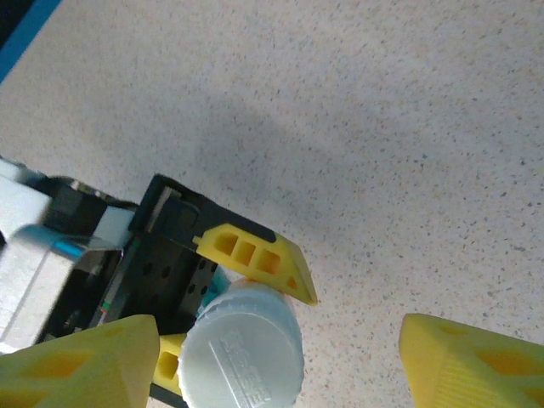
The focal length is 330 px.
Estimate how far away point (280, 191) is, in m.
0.345
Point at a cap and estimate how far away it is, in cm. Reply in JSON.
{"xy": [242, 353], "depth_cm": 10.7}
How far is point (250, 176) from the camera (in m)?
0.360
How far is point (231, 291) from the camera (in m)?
0.134
